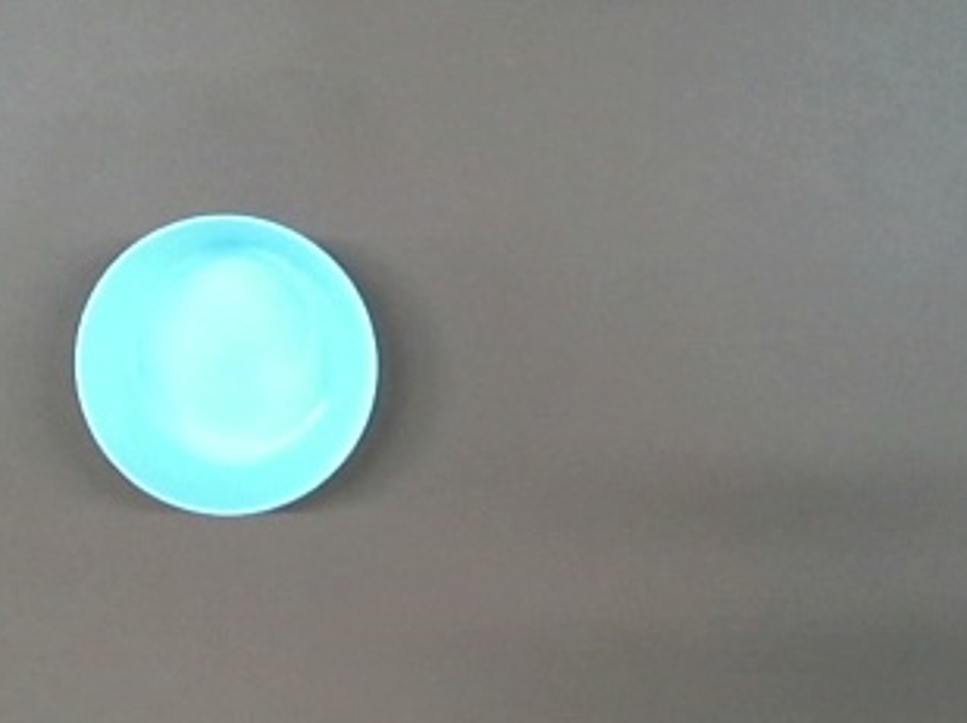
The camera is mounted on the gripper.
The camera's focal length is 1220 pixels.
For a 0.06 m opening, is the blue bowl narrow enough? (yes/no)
no
